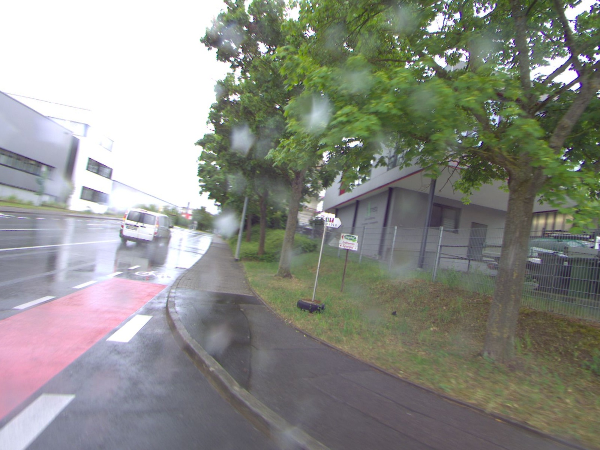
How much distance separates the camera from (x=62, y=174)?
1673 inches

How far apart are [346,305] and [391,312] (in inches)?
41.0

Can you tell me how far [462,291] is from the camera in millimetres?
8546

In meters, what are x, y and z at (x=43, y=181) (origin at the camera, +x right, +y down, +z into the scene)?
(-23.29, -3.78, 34.12)

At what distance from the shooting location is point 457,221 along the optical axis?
61.5 feet

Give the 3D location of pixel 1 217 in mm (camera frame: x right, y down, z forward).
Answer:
(-16065, -376, 20158)

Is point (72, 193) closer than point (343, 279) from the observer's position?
No

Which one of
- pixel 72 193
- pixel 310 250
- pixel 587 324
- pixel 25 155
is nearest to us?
pixel 587 324

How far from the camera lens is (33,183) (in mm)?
38083

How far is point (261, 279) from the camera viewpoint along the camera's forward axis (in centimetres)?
1153

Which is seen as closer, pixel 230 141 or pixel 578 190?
pixel 578 190

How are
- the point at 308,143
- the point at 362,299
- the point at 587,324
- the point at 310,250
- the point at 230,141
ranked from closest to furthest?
the point at 308,143
the point at 587,324
the point at 362,299
the point at 230,141
the point at 310,250

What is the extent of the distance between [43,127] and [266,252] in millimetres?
31818

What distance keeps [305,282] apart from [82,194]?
4762cm

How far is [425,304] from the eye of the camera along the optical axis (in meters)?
8.46

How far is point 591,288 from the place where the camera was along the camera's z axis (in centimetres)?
755

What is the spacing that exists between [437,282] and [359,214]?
13966 mm

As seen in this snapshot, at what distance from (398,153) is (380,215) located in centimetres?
1571

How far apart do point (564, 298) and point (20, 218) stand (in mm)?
26362

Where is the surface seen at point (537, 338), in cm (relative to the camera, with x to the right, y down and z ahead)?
(381, 175, 584)

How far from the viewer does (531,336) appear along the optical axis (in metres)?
5.90

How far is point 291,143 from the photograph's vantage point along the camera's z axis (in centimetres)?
670

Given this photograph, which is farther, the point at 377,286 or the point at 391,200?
the point at 391,200
